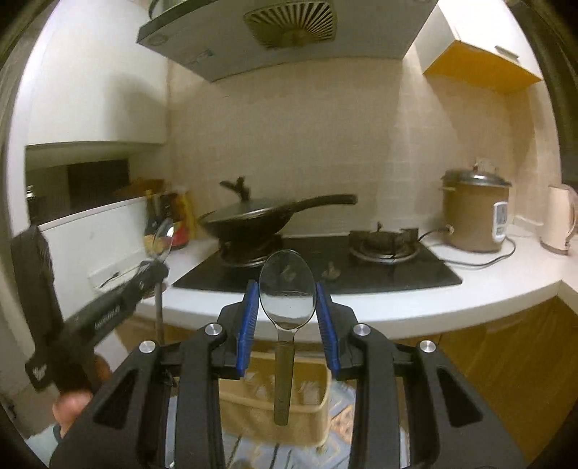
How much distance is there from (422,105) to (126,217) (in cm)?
130.9

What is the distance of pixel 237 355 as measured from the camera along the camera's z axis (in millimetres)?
70

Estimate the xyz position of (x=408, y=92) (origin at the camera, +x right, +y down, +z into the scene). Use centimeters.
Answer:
(50.8, -60.1, 69.9)

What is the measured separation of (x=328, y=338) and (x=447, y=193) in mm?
742

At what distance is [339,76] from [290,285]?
0.955m

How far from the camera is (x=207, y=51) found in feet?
1.906

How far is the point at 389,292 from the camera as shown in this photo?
41.8cm

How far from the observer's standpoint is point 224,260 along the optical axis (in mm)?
675

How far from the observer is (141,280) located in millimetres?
164

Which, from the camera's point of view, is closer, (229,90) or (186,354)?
(186,354)

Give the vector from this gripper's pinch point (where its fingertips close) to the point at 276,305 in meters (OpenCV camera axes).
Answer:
(-0.007, 0.001, -0.014)

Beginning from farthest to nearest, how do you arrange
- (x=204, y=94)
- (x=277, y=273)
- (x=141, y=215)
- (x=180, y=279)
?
(x=204, y=94)
(x=141, y=215)
(x=180, y=279)
(x=277, y=273)

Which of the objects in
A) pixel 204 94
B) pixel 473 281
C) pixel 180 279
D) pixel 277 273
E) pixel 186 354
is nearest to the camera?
pixel 186 354

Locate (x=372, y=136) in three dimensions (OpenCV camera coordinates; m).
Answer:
(0.342, -0.396, 0.793)

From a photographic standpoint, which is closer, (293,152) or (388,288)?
(388,288)

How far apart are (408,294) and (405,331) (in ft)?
0.274

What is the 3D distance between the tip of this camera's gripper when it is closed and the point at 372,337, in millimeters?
63

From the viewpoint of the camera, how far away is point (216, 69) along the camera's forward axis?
72.8cm

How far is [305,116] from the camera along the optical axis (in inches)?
32.42

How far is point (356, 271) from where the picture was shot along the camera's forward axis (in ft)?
1.731

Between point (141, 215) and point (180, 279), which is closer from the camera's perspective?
point (180, 279)

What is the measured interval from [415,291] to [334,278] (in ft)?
0.613

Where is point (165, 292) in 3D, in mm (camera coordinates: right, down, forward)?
(-320, 153, 508)

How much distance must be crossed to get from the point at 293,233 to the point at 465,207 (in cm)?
69.5

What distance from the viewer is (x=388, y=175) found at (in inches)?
32.42

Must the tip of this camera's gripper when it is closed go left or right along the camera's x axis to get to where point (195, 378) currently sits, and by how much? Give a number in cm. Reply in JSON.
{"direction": "left", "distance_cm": 3.0}

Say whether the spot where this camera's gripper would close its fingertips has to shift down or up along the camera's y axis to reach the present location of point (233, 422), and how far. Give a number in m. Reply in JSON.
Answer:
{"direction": "down", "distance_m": 0.239}
